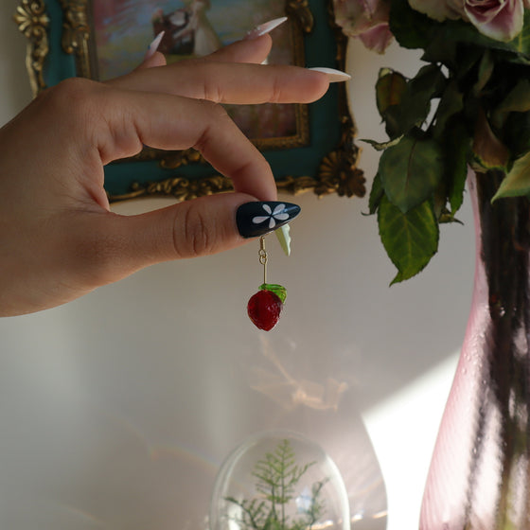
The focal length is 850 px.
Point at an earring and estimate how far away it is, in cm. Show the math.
Pixel: (266, 297)
Opposite edges: (263, 236), (266, 330)
Apparent size = √((266 - 263)² + (330 - 236)²) = 94 px
True size ≈ 3.3 cm
Distance = focal length · true size / apparent size = 850 · 3.3 / 94 = 29.8 cm
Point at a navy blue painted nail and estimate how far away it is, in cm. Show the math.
Pixel: (264, 217)
Opposite edges: (237, 222), (299, 208)
Apparent size = √((299 - 237)² + (222 - 208)²) = 64 px
True size ≈ 2.1 cm
Distance = focal length · true size / apparent size = 850 · 2.1 / 64 = 27.9 cm
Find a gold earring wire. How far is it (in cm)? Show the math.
Pixel: (263, 257)
Opposite edges: (261, 236), (265, 282)
Apparent size = √((265 - 261)² + (282 - 236)²) = 46 px
True size ≈ 1.9 cm
Distance = focal length · true size / apparent size = 850 · 1.9 / 46 = 35.1 cm
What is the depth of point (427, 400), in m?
0.432
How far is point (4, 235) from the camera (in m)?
0.270
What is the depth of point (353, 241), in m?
0.417
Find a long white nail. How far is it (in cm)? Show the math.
Pixel: (264, 28)
Opposite edges: (244, 39), (286, 17)
Apparent size = √((286 - 244)² + (39 - 17)²) = 47 px
True size ≈ 1.8 cm
Distance = focal length · true size / apparent size = 850 · 1.8 / 47 = 32.6 cm
